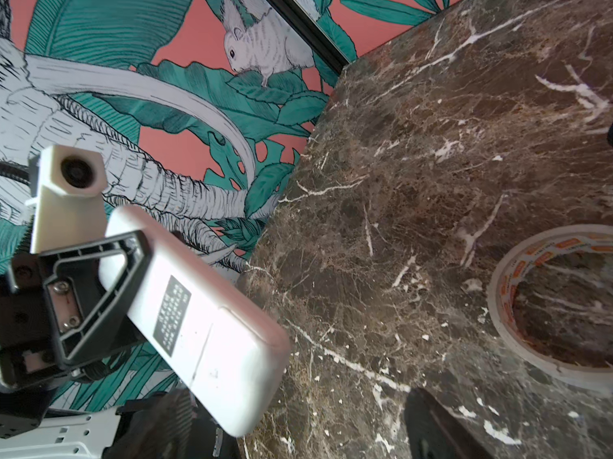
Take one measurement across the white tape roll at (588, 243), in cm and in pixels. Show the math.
Physical size ≈ 9.2 cm
Opposite edges: (587, 225), (587, 388)
Size in the image = 388 - 225 = 163 px
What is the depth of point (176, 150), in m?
0.603
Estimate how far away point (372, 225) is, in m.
0.365
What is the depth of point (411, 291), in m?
0.280
